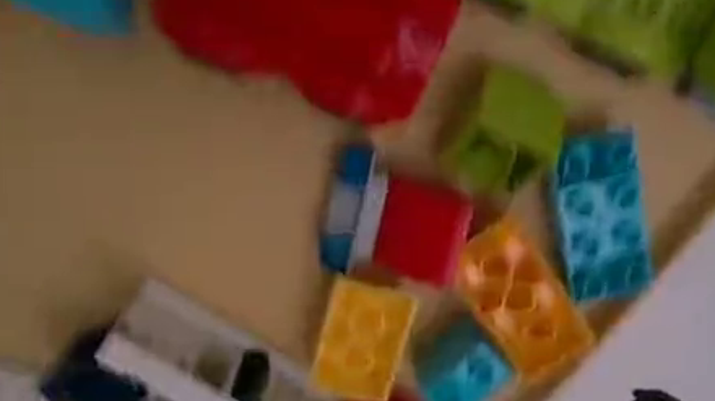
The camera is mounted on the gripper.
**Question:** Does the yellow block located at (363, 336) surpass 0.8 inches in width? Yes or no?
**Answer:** Yes.

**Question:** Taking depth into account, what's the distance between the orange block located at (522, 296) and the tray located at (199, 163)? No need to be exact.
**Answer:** The straight-line distance between the orange block located at (522, 296) and the tray located at (199, 163) is 5 inches.

